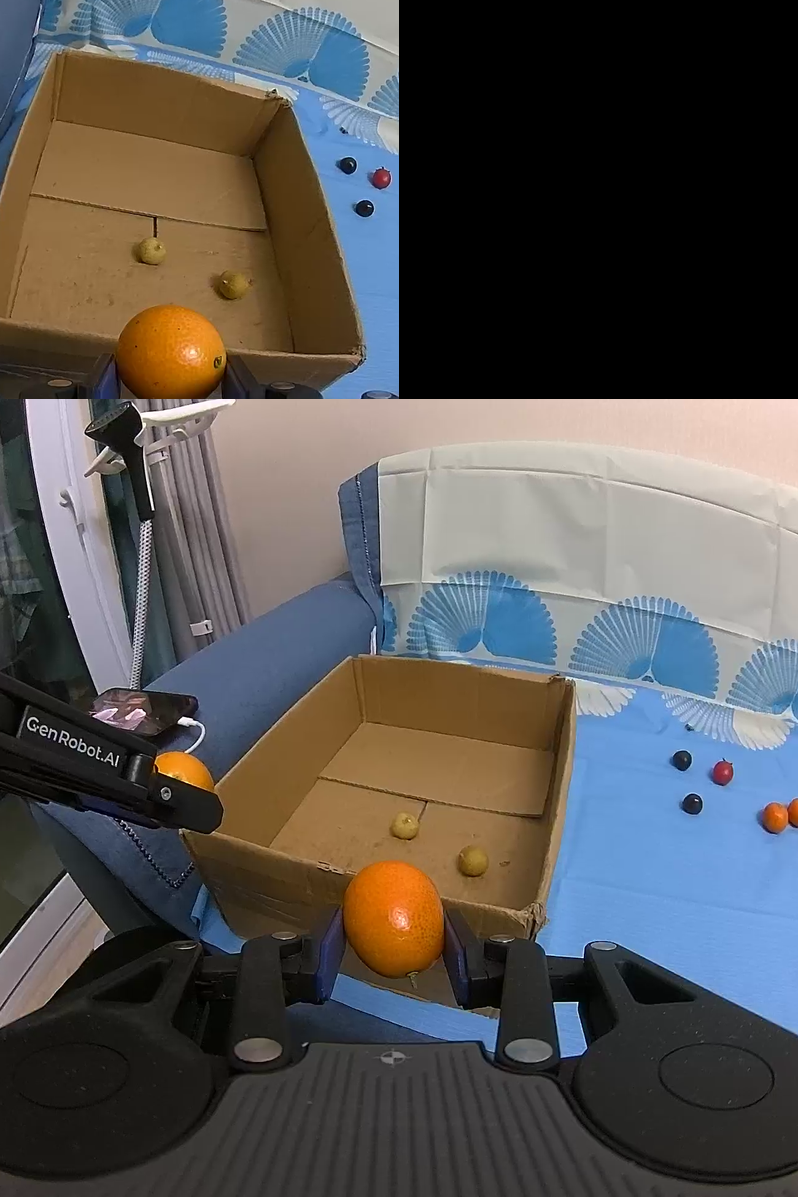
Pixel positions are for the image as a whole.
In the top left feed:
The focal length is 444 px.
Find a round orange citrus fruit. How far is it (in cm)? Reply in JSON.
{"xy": [171, 356], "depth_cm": 13.0}
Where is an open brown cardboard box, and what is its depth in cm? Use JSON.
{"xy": [310, 193], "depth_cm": 41.8}
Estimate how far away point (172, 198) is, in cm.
48.7
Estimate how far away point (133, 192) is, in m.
0.476
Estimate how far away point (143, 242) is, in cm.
42.1
